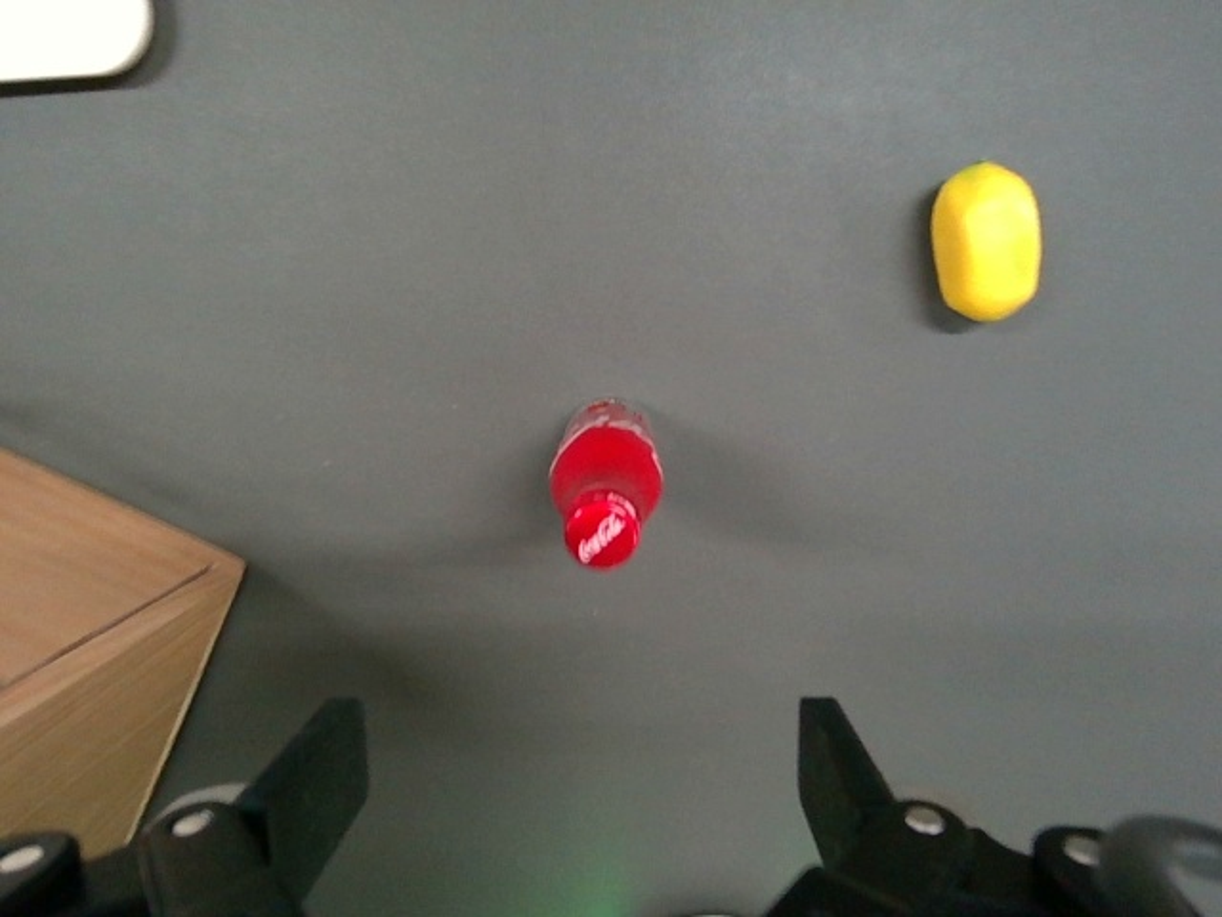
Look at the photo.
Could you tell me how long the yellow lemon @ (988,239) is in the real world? 8.4 centimeters.
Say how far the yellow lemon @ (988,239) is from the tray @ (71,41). 50.5 centimeters.
